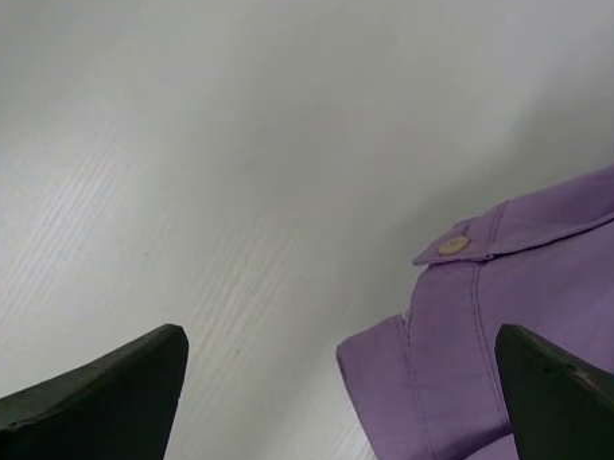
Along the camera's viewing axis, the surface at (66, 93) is 15.1 in out.
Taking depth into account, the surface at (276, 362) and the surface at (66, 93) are 9.2 in apart.
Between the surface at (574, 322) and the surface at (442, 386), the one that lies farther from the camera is the surface at (442, 386).
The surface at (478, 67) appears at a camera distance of 14.3 in.
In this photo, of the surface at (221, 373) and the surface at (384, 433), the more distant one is the surface at (221, 373).
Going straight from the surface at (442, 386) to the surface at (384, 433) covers 1.5 in.
